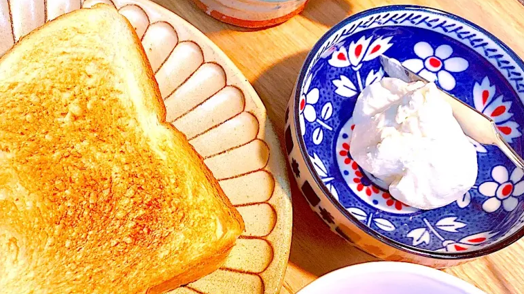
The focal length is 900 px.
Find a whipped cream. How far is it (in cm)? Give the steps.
Pixel: (412, 144)
Edges: (365, 88), (459, 197)
Apparent size = sqrt((459 - 365)^2 + (197 - 88)^2) = 144 px
Actual size ≈ 5.0 cm
Depth = focal length * actual size / apparent size = 900 * 5.0 / 144 = 31.2 cm
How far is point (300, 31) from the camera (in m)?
0.365
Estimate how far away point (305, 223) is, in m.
0.334
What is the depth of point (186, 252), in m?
0.305
